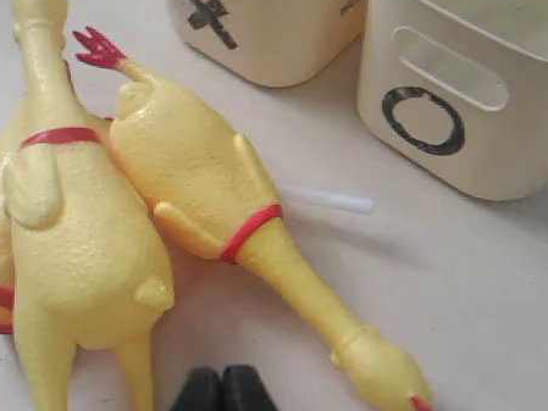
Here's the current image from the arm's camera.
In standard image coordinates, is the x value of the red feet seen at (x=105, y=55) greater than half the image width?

no

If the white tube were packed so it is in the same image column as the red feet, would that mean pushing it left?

yes

